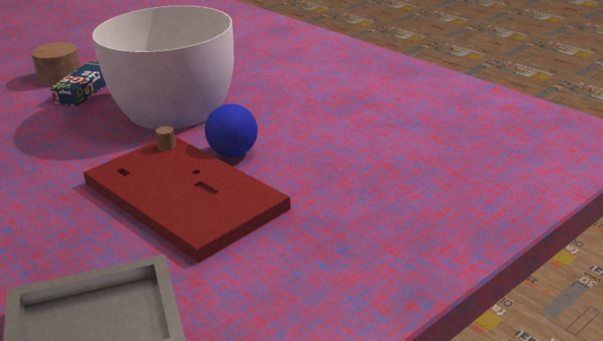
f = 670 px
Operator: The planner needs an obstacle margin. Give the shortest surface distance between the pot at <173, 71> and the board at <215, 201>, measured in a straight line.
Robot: Roughly 2.3 centimeters.
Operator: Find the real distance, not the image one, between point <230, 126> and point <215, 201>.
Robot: Roughly 7.5 centimeters.
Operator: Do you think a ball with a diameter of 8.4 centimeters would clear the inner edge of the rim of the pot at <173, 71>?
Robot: Yes.
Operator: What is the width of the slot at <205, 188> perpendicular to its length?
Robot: Roughly 0.7 centimeters.
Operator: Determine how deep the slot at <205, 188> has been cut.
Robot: Roughly 0.3 centimeters.
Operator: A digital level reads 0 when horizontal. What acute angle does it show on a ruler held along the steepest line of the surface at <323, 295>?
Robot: Roughly 0°.
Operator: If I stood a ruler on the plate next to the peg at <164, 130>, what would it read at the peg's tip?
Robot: Roughly 1.5 centimeters.
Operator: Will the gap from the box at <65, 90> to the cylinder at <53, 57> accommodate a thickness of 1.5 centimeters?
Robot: No.
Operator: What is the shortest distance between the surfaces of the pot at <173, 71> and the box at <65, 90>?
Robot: Roughly 4.0 centimeters.
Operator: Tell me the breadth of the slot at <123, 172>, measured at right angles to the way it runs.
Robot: Roughly 0.6 centimeters.
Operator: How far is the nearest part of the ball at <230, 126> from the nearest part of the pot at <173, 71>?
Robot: Roughly 3.4 centimeters.
